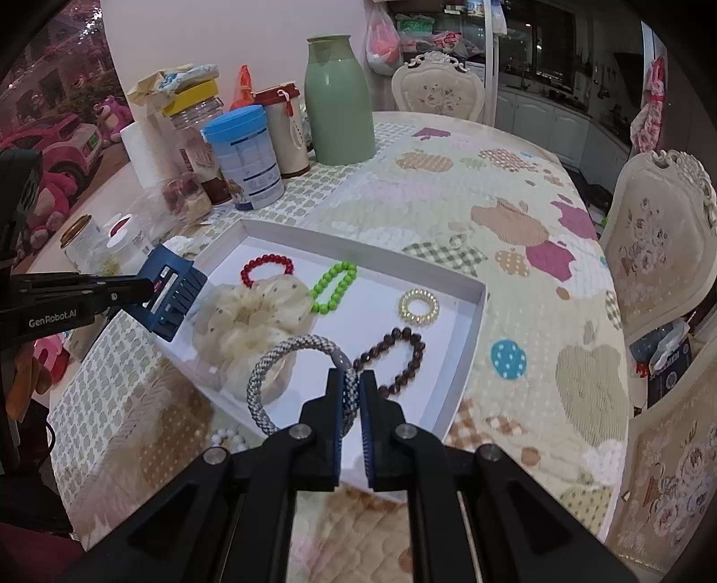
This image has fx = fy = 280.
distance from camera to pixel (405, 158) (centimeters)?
49.0 cm.
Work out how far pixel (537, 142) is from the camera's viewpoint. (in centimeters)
206.2 cm.
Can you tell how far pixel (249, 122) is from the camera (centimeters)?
32.5 cm.
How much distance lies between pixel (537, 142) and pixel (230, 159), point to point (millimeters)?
3269 mm.
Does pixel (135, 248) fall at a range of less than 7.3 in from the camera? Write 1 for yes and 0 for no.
0
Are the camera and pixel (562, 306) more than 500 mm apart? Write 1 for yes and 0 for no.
0
